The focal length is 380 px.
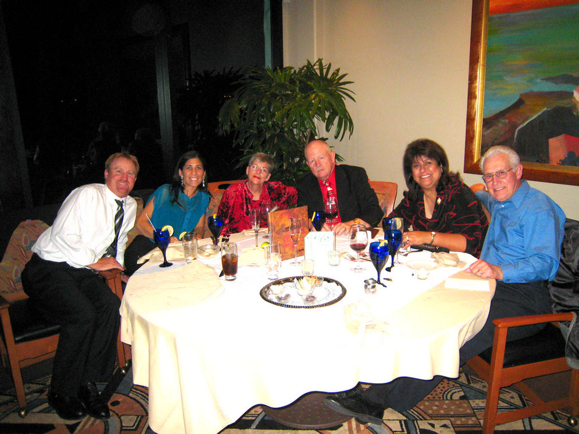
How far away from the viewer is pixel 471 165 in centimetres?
335

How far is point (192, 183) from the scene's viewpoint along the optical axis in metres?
2.73

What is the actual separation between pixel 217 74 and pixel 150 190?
1758mm

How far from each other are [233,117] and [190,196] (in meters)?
1.40

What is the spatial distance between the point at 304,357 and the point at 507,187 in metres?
1.46

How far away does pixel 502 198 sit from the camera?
6.49 feet

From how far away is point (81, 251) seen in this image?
7.11 ft

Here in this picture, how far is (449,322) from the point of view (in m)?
1.25

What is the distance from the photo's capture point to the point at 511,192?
6.41 ft

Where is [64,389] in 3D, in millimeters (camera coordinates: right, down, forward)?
(-1149, 883, 1947)

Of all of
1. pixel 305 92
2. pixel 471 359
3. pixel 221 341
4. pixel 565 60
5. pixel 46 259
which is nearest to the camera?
pixel 221 341

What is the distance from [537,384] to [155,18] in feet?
14.8

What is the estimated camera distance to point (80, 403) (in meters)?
1.96

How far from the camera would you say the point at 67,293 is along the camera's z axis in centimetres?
203

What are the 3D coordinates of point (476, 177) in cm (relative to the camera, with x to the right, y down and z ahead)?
(165, -35, 337)

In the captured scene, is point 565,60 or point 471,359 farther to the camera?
point 565,60

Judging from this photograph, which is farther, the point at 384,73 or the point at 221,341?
the point at 384,73

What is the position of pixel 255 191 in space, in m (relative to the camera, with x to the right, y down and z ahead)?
(-0.25, -0.19, 2.80)

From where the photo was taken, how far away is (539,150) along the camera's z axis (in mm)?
2883

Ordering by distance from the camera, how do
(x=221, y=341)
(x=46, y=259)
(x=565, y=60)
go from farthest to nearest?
(x=565, y=60) > (x=46, y=259) > (x=221, y=341)

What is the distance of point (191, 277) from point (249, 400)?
62 centimetres

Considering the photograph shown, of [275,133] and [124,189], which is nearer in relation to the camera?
[124,189]

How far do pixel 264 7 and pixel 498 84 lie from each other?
315 centimetres
